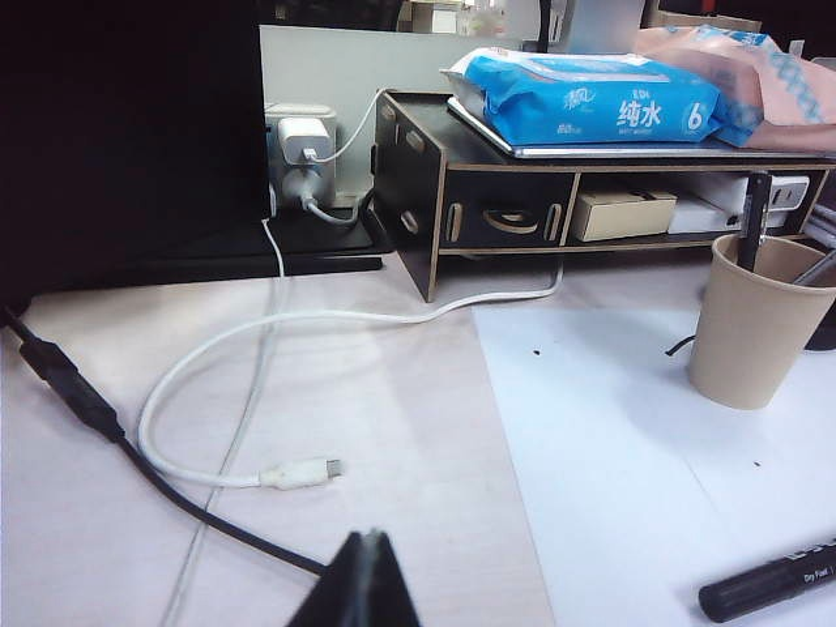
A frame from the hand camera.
Of the marker at (802, 571) and the dark monitor at (132, 101), the fingertips are closer to the marker.
Right now, the cup at (759, 319) is 0.318 metres from the gripper tips.
